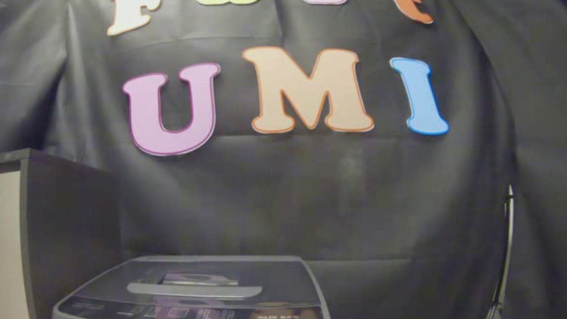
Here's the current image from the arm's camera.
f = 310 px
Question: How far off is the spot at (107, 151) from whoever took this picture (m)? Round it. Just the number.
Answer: 0.82

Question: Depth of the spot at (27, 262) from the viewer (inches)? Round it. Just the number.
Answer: 11

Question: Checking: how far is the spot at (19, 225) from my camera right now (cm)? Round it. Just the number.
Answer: 29

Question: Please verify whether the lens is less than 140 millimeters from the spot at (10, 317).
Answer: no

